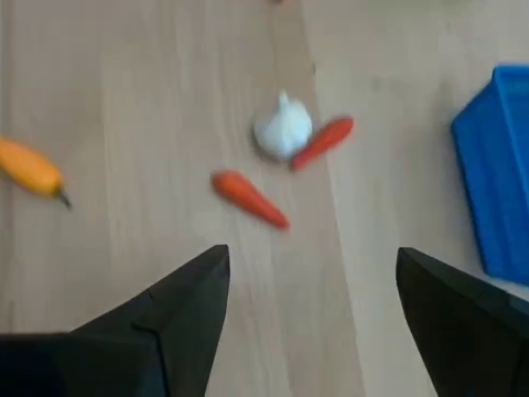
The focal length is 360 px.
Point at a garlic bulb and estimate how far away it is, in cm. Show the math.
Pixel: (283, 131)
Edge pixels: (266, 151), (303, 106)
Size in the image = √((303 - 266)² + (151 - 106)²) = 58 px
Actual size ≈ 3.6 cm
Distance from the camera = focal length × actual size / size in the image = 360 × 3.6 / 58 = 22.3 cm
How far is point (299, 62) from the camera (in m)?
0.256
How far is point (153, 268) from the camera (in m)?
0.203
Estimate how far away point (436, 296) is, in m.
0.083
